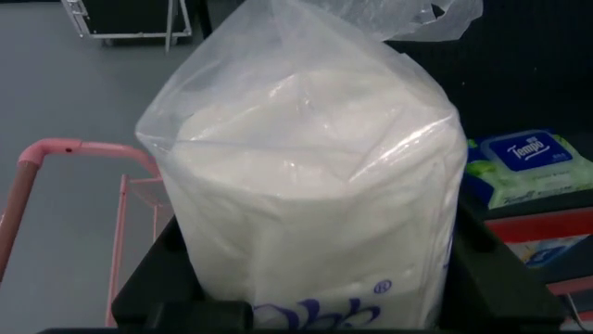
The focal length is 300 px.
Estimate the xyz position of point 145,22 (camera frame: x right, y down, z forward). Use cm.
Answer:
(-102.3, -100.9, 205.5)

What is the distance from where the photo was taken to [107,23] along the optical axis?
6.689 feet

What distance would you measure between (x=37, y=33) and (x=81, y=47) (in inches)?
14.96

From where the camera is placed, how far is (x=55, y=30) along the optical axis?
223.2 cm

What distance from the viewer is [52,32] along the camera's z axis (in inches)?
87.19

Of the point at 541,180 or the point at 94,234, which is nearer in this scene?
the point at 541,180

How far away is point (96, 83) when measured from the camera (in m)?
1.925

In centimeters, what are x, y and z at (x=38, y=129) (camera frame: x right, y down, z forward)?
(-142.8, -24.0, 168.1)

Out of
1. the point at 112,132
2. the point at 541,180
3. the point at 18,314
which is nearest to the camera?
the point at 541,180

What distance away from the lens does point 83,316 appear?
1156mm

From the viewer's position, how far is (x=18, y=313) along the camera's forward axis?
1.155m

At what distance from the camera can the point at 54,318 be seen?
1149 millimetres

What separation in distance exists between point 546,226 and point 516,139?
5.08 inches

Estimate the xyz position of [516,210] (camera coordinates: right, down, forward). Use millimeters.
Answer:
(303, 52, 428)

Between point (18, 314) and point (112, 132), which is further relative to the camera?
point (112, 132)

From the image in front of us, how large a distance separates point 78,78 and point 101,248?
124.6 centimetres

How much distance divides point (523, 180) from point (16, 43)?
2.951 metres

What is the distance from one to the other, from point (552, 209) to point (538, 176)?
2.53 inches

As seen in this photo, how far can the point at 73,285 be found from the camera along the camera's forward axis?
1224mm

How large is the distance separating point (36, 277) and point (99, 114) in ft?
3.070

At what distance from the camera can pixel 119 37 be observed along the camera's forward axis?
2.110 m

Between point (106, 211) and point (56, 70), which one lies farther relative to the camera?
point (56, 70)

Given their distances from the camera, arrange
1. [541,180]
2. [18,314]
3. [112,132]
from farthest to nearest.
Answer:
[112,132] → [18,314] → [541,180]
